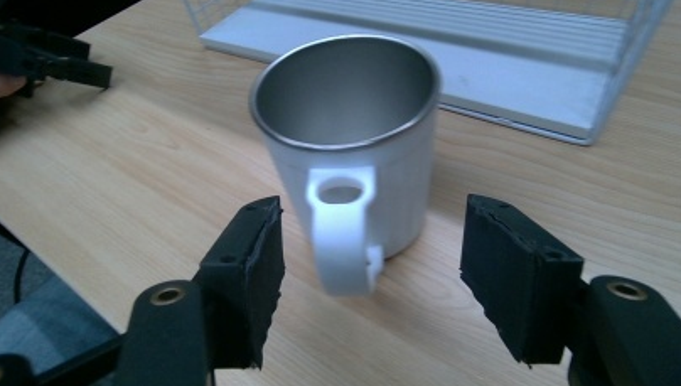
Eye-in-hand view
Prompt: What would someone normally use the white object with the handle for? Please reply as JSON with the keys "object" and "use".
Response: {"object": "mug", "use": "holding drinks"}

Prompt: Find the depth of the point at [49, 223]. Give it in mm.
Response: 279

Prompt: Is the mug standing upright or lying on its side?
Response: Standing upright

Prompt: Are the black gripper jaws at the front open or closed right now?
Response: The gripper is open.

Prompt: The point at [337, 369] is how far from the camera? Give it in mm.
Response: 186

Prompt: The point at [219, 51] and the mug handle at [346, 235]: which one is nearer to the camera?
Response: mug handle at [346, 235]

